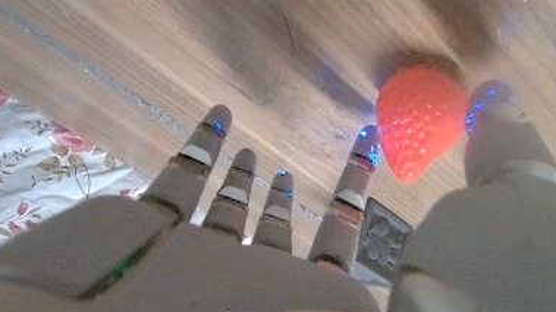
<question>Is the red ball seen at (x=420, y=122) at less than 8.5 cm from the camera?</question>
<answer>No</answer>
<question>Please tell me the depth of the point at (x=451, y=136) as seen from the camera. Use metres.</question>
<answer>About 0.131 m</answer>
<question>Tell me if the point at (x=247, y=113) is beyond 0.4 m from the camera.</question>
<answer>No</answer>
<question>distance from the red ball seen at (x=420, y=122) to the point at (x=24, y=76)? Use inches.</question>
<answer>About 17.5 in</answer>
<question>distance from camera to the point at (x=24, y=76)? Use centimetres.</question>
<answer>About 40.4 cm</answer>
